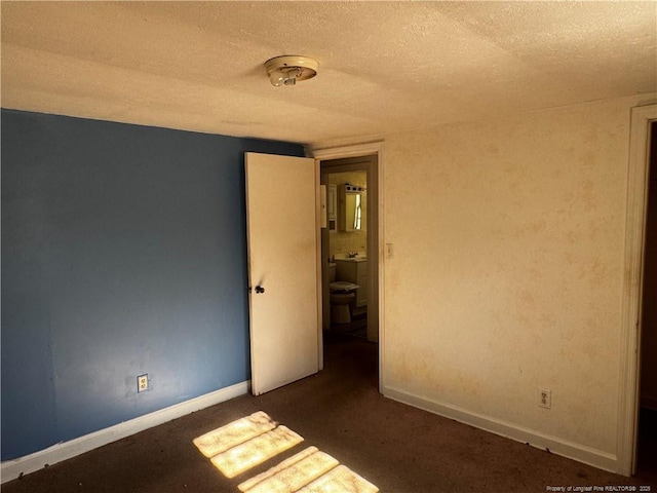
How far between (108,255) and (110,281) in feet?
0.59

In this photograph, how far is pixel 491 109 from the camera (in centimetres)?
261

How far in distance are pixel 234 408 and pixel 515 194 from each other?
8.54 feet

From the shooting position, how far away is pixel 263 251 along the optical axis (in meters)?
3.56

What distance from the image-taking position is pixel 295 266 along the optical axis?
3.82 meters

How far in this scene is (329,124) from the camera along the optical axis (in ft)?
9.89

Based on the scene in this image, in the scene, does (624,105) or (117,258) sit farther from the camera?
(117,258)

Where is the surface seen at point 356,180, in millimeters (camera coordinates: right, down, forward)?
(423, -991, 6387)

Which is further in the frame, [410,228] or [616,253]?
[410,228]

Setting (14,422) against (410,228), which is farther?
(410,228)

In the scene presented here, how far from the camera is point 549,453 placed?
267 centimetres

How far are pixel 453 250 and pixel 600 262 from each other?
904 millimetres

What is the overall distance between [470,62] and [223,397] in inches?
119

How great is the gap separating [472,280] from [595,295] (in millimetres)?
742

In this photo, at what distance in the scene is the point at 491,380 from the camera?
2941 millimetres

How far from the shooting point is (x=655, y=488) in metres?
2.31

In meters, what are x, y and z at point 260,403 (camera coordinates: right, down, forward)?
(-0.55, 1.27, 3.45)

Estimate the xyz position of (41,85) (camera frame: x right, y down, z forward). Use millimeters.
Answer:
(-1336, -748, 1986)

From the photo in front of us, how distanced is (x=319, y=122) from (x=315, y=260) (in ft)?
4.76

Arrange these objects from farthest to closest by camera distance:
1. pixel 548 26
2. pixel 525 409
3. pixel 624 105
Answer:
pixel 525 409
pixel 624 105
pixel 548 26

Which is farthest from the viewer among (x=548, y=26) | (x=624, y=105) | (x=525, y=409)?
(x=525, y=409)

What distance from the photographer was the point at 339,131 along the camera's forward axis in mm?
3316

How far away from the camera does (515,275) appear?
279 centimetres
